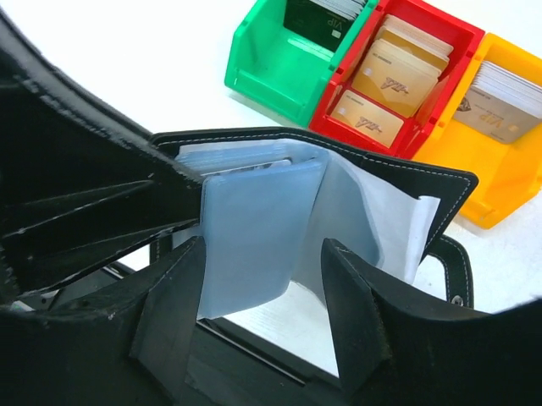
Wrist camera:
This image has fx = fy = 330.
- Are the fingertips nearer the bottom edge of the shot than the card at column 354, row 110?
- Yes.
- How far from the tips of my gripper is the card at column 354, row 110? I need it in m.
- It's 0.332 m.
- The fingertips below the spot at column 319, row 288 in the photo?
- No.
